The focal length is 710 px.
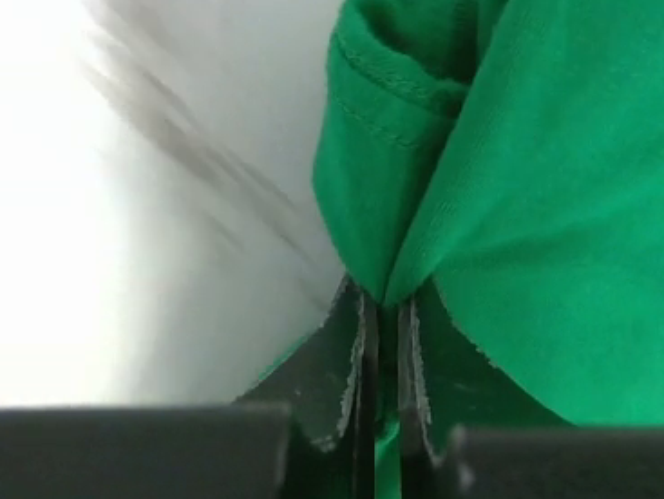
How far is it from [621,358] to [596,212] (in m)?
0.05

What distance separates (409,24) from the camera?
138 millimetres

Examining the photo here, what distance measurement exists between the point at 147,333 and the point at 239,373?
26 mm

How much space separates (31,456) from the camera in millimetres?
35

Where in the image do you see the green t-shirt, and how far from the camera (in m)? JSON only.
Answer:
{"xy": [659, 228], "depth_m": 0.180}

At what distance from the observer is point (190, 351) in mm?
176

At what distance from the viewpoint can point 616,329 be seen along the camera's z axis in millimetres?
192

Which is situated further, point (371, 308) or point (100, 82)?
point (100, 82)

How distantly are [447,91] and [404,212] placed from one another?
0.03m

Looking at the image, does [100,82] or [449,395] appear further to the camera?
[100,82]

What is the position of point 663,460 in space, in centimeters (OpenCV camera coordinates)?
(1.5, 1.0, 3.2)

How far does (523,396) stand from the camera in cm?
8.2

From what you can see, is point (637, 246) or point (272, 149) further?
point (637, 246)

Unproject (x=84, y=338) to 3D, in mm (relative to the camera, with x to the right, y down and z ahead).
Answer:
(-56, 20, 168)

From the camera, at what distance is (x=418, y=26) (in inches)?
5.44

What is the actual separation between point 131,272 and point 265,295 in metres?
0.03

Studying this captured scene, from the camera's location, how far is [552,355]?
7.33 inches

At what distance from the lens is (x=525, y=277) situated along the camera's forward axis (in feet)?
0.57
